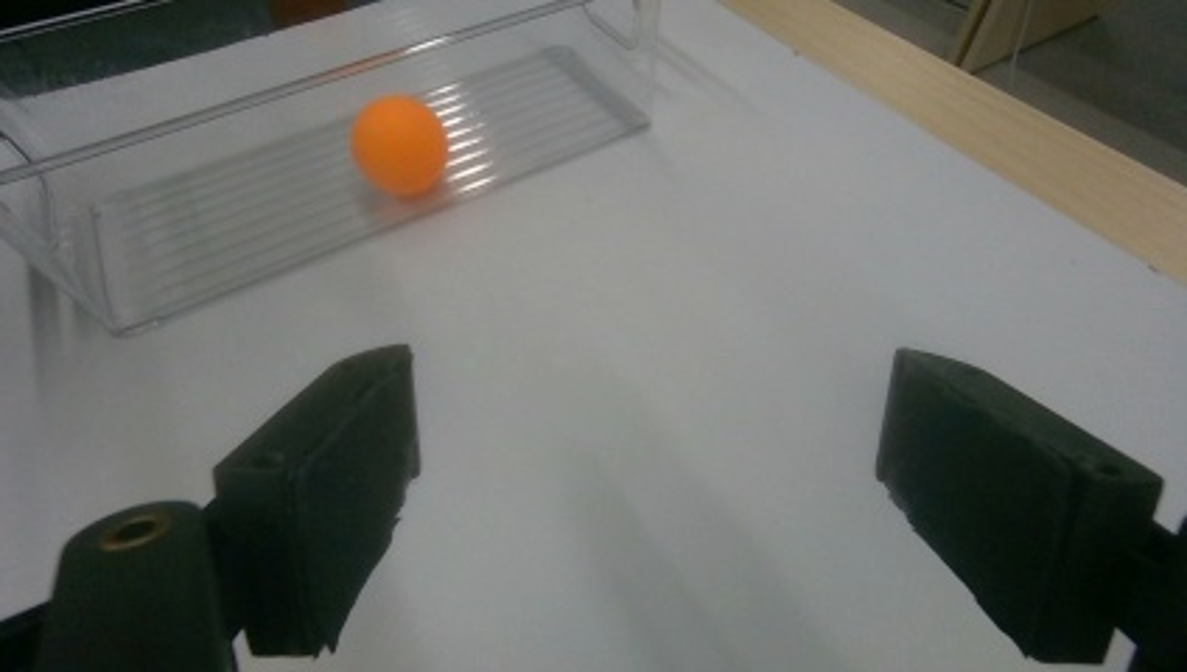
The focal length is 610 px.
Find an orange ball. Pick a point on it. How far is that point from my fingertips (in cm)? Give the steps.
Where the fingertips would meet: pixel (640, 371), depth: about 11.2 cm
Orange ball: pixel (398, 133), depth: about 24.9 cm
Ahead = object depth - fingertip depth = 24.9 - 11.2 = 13.7 cm
Right of the fingertips: about -8.8 cm
Down from the fingertips: about -9.0 cm
Total distance = sqrt(ahead^2 + right^2 + down^2) = sqrt(13.7^2 + (-8.8)^2 + (-9.0)^2) = 18.6 cm
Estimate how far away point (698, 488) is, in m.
0.193
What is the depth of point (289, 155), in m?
0.294
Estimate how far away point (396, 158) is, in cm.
25.2
